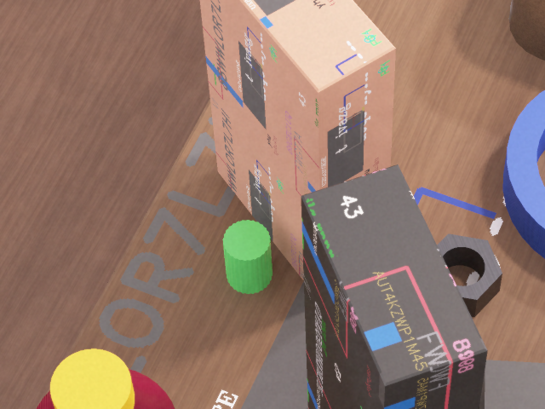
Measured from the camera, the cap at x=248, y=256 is 82 cm away.
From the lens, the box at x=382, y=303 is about 63 cm away.
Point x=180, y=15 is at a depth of 184 cm.
